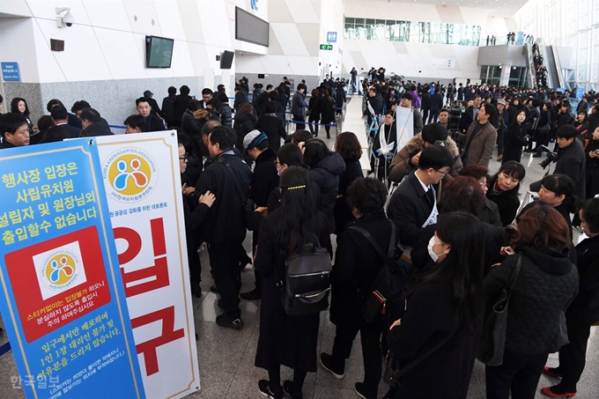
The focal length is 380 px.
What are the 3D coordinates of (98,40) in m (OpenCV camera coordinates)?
(-3.47, -2.74, 6.62)

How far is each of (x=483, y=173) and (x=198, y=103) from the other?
4.55 meters

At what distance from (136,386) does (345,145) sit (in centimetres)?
239

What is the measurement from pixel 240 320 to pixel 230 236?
779 mm

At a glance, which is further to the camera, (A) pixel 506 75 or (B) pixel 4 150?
(A) pixel 506 75

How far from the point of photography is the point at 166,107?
748 cm

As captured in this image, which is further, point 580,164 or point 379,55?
point 379,55

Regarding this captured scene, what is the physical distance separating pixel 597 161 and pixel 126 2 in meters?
8.31

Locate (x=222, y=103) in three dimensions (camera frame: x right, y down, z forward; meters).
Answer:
(-1.41, -1.76, 7.04)

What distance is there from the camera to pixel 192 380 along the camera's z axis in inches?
96.1

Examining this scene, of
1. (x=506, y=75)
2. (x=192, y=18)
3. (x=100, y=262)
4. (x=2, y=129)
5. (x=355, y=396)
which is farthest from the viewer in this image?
(x=506, y=75)

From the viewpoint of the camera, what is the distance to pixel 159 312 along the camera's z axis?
85.0 inches

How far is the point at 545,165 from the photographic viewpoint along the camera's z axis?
5250mm

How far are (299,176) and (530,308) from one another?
4.41ft

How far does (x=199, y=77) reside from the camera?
11.1 metres

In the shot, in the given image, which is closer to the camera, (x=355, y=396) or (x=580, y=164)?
(x=355, y=396)

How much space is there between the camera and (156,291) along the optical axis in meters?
2.12

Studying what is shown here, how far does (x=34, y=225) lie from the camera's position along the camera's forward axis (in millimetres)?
1468

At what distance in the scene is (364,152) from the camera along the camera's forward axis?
21.1 feet

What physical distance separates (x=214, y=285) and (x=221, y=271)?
2.49 feet

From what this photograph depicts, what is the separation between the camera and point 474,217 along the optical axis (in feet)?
5.23

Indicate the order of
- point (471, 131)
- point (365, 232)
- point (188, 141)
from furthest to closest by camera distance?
point (471, 131) > point (188, 141) > point (365, 232)

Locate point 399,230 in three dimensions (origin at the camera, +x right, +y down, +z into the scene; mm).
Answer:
(657, 202, 2520)
